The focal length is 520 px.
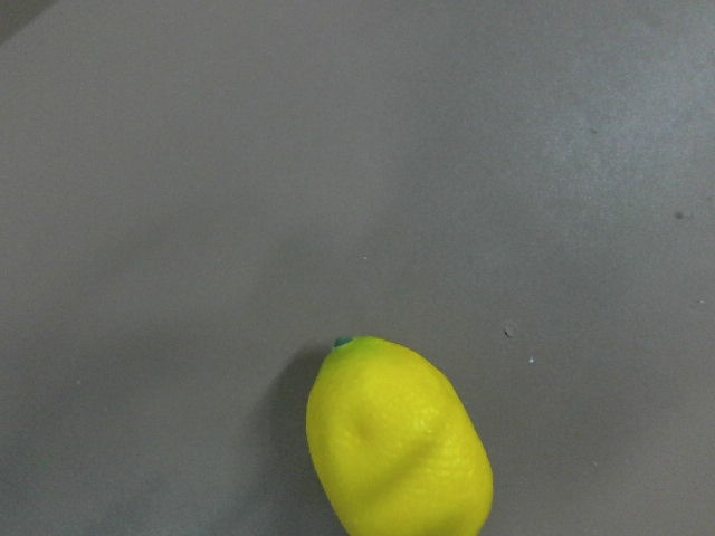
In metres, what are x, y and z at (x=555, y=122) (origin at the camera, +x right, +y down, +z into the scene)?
(0.089, -0.066, 0.235)

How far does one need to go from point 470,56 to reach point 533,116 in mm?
39

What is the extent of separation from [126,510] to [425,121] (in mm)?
221

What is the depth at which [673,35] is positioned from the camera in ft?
0.774

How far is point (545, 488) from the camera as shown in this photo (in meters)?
0.235

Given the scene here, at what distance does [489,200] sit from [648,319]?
0.091m

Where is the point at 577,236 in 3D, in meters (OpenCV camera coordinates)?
(0.099, -0.014, 0.235)

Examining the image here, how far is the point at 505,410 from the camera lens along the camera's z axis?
23.4 centimetres

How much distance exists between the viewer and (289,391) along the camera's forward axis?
0.233 meters

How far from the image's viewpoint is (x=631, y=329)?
23.6 centimetres

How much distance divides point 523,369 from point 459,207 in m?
0.079

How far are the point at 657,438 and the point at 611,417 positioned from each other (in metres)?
0.024

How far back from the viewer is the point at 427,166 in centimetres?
23.3

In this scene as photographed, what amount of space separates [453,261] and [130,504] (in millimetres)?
181

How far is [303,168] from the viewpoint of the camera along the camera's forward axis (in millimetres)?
232

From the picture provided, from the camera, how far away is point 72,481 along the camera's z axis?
0.231m

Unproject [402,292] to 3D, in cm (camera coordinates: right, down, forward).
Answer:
(2.0, 1.2, 23.3)

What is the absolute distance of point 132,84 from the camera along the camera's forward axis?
231mm
